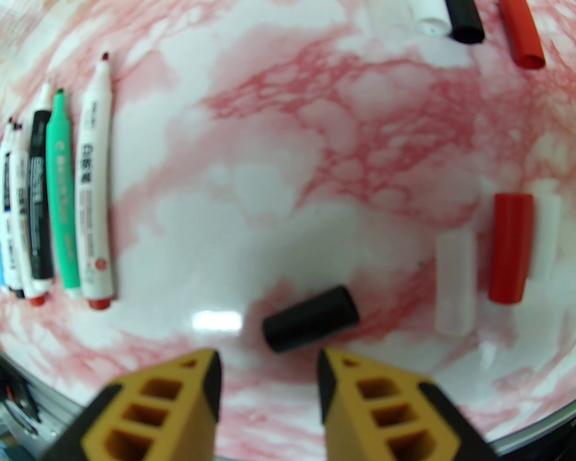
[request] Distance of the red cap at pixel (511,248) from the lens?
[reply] approximately 0.073 m
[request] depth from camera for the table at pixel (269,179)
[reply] approximately 0.108 m
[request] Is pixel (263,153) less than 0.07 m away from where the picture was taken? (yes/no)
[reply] no
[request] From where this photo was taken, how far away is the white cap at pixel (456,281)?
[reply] approximately 0.090 m
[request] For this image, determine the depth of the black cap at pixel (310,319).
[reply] approximately 0.093 m
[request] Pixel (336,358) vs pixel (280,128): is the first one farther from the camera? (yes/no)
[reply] no
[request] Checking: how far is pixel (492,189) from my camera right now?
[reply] approximately 0.085 m
